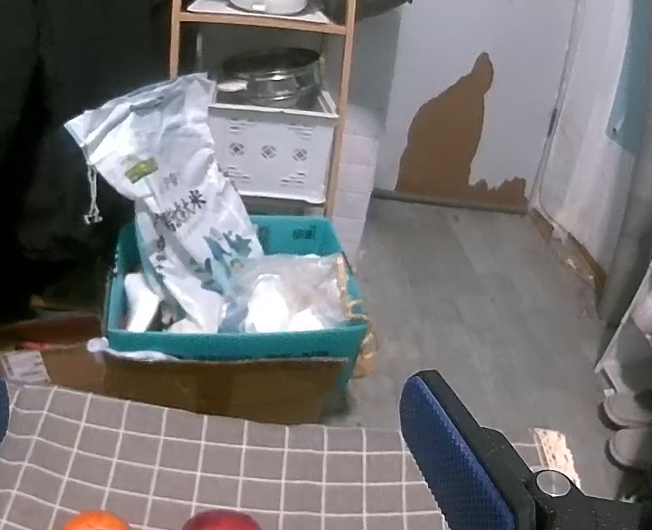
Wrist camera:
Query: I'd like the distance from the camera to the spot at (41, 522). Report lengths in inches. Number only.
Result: 13.7
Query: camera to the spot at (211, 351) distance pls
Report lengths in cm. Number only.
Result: 63.6
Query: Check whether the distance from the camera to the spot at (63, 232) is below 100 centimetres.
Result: Yep
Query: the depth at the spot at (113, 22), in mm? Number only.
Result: 645
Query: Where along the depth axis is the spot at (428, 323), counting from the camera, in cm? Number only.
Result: 130.5
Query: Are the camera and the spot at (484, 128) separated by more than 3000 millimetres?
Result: Nope
